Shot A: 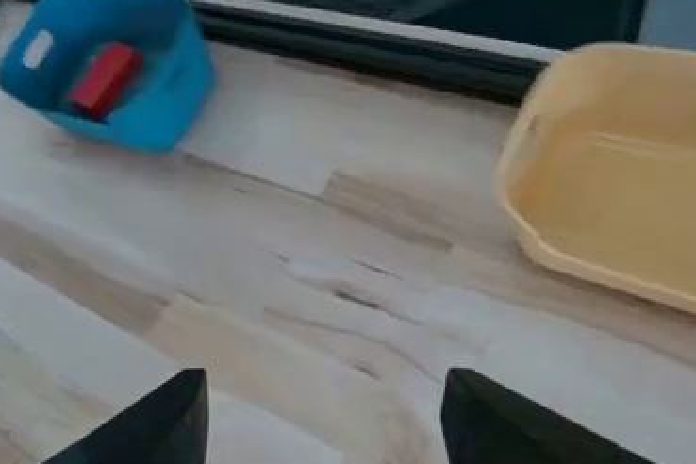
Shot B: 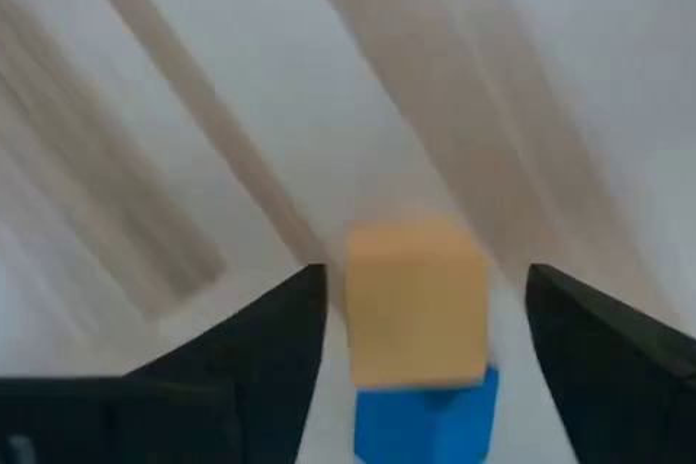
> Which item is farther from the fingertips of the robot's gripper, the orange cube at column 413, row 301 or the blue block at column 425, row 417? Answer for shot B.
blue block
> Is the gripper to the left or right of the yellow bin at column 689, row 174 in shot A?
left
